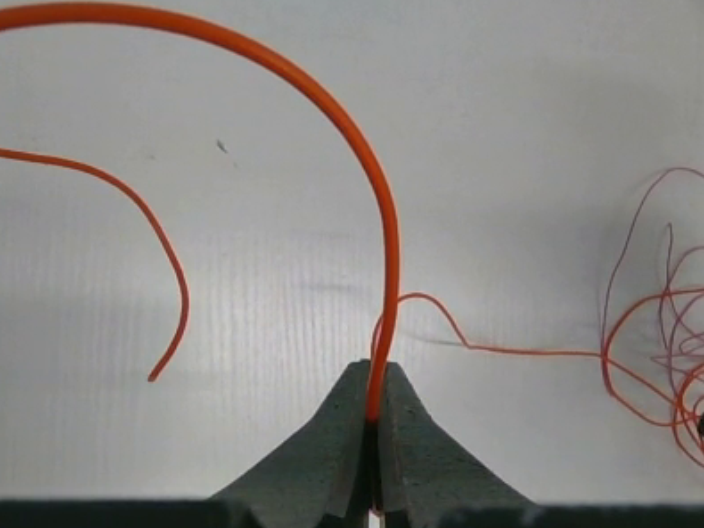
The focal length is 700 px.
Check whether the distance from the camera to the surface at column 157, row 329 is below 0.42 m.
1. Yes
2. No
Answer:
1
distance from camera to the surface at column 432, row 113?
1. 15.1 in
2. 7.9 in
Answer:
1
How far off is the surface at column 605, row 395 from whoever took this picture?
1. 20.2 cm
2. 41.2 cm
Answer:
2
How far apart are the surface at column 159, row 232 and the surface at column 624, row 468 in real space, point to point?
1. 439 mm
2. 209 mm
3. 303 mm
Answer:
3
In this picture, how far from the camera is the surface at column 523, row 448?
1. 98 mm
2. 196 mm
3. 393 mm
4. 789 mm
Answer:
3
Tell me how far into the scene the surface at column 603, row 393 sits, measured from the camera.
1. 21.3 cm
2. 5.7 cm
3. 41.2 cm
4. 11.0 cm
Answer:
3
